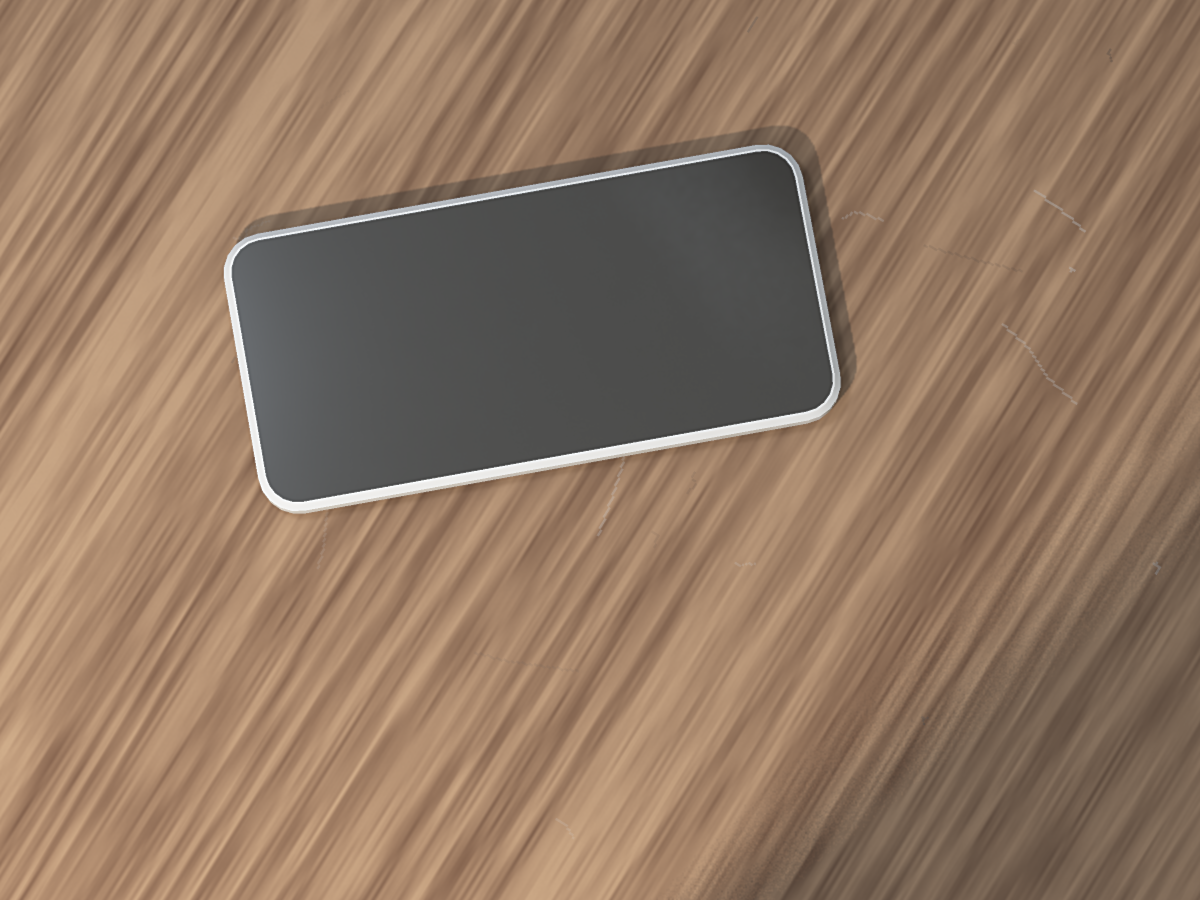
Query: Depth of the phone @ (531, 329) from the viewer?
A: 1.24 m B: 0.58 m C: 2.63 m D: 5.59 m
Result: A
Query: Please report the distance between the lens and the point at (101, 435).
A: 1.96 m B: 1.24 m C: 0.50 m D: 0.79 m
Result: B
Query: How far away from the viewer does the point at (302, 400) sit?
A: 0.87 m B: 1.23 m C: 0.62 m
Result: B
Query: How far from the camera would you say the point at (781, 204) is?
A: 1.24 m B: 1.85 m
Result: A
Query: Report the depth value at the point at (566, 289).
A: 1.24 m B: 0.79 m
Result: A
Query: Checking: how far is the point at (193, 398) from my camera right now?
A: 1.24 m B: 5.23 m C: 2.01 m D: 3.24 m
Result: A
Query: Under 0.6 m from the camera, the point at (1145, 497)?
A: Yes B: No
Result: B
